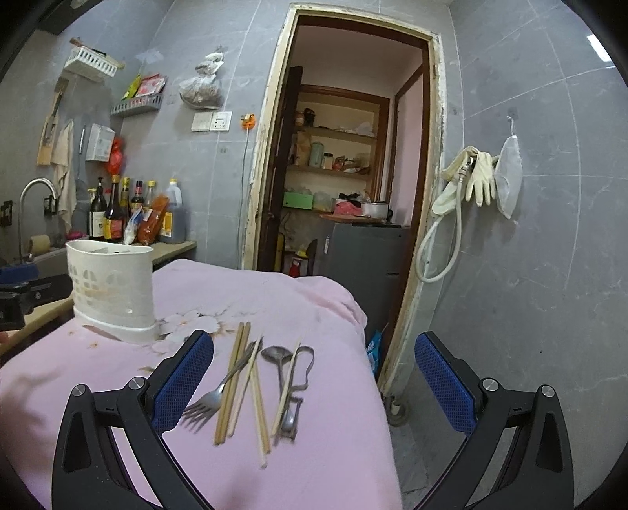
depth of pixel (x=473, y=315) - 69.6cm
farther from viewpoint the fork at (x=214, y=397) vs pixel (x=426, y=282) - pixel (x=426, y=282)
the metal peeler at (x=300, y=383) distance to camera - 26.0cm
real distance the fork at (x=214, y=397) to the metal peeler at (x=300, y=383) - 10.2cm
pixel (x=351, y=70) camera range - 172.8cm
